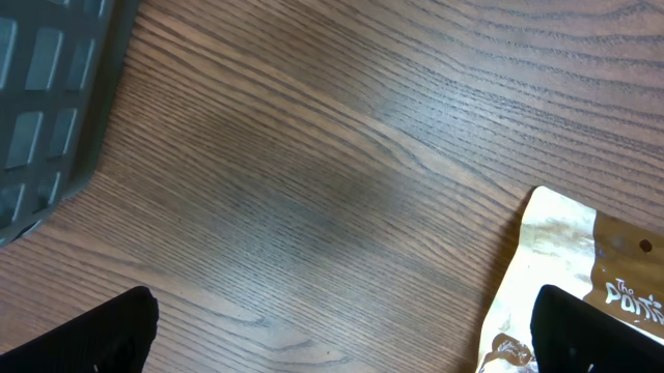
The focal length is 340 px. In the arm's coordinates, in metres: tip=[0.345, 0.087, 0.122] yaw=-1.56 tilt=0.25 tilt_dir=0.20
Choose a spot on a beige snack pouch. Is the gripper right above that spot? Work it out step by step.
Beige snack pouch: at (586, 253)
Where the gripper would land: (342, 197)
Error right in the image: about 0.164 m
Error up in the image: about -0.035 m
Image right, in the arm's axes = (cos(yaw), sin(yaw)) = (cos(-1.56), sin(-1.56)) = (0.011, -1.000)
Image up, in the arm's axes = (-sin(yaw), cos(yaw)) = (1.000, 0.011)
Move = error right * image right + error up * image up = 0.164 * (0.011, -1.000) + (-0.035) * (1.000, 0.011) = (-0.033, -0.164) m
Target = tip + move = (0.345, 0.087) + (-0.033, -0.164) = (0.312, -0.077) m
Distance to move = sqrt((-0.033)^2 + (-0.164)^2) = 0.167 m
Lined up (within 0.02 m)? 0.167 >= 0.02, so no
